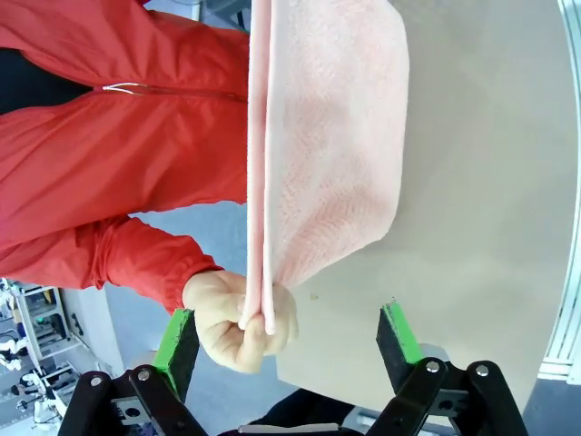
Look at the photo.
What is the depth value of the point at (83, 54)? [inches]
13.4 in
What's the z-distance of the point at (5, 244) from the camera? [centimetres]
34.7 cm
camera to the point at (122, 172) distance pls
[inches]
17.2 in
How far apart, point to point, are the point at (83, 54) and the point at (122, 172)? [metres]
0.184 m
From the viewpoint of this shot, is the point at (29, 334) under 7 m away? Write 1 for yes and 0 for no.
1
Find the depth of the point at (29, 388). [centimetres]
313.4 cm
